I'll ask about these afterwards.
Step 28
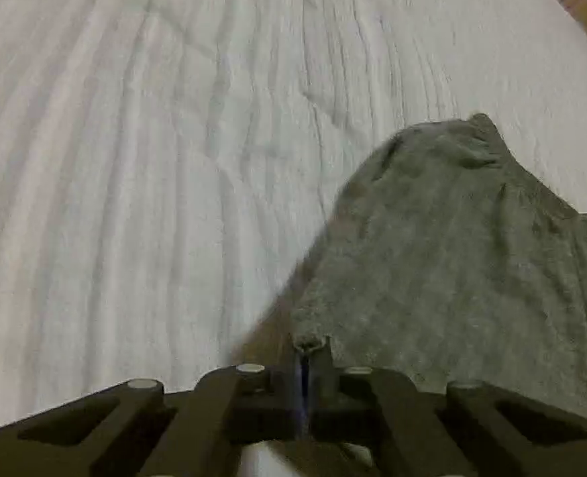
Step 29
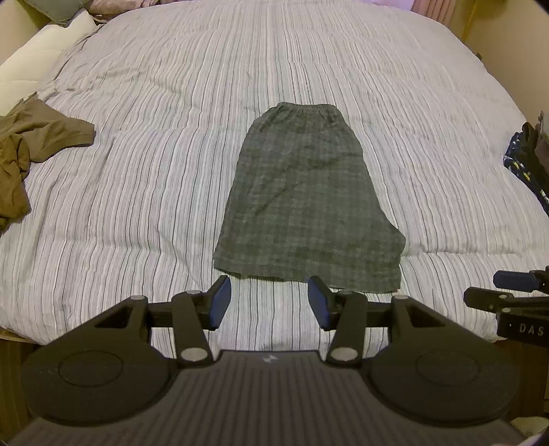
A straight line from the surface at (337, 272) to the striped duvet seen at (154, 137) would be 43 cm long.
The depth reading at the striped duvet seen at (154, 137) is 46 cm.
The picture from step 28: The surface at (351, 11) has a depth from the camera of 44 cm.
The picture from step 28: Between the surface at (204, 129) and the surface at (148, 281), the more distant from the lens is the surface at (204, 129).
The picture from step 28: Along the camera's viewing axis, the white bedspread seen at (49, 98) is 21 cm out.
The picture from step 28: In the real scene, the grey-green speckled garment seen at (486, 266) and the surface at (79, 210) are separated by 27 cm, point to point.
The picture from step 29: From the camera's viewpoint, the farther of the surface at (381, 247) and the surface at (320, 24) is the surface at (320, 24).
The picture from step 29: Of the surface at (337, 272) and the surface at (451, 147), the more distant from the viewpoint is the surface at (451, 147).
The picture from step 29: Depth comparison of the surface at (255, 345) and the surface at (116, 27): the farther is the surface at (116, 27).
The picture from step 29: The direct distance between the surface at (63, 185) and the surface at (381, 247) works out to 62 cm.
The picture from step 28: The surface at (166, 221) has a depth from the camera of 22 cm.
